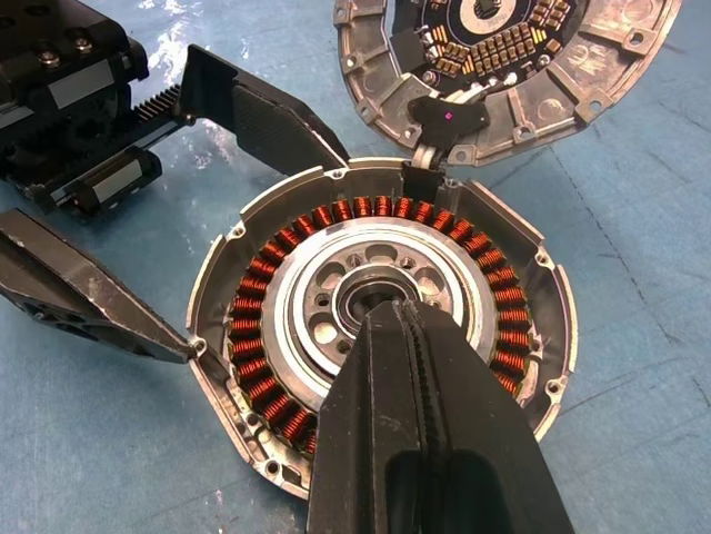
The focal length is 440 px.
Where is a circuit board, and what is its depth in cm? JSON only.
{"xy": [474, 39], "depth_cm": 12.0}
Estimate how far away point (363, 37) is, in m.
0.13
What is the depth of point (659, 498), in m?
0.12
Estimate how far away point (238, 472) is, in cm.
12.1
